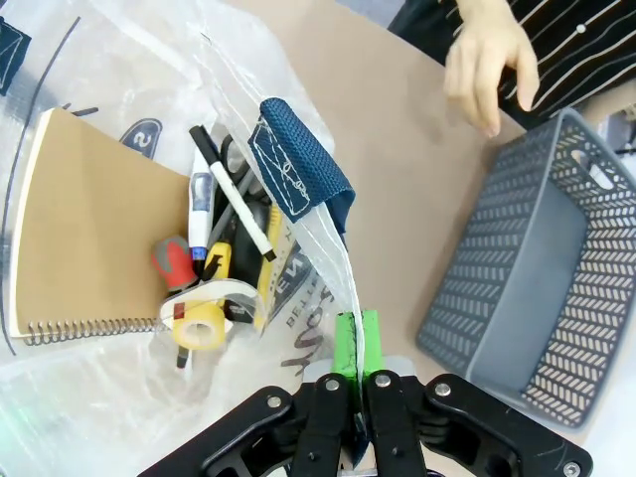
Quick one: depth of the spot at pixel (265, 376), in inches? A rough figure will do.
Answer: 13 inches
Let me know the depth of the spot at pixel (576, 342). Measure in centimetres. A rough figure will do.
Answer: 35 centimetres
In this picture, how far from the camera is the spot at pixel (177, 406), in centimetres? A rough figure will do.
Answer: 34 centimetres
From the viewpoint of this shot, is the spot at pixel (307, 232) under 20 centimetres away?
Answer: yes
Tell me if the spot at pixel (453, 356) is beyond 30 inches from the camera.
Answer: no
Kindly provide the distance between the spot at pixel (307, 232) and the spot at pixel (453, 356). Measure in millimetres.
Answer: 206 millimetres
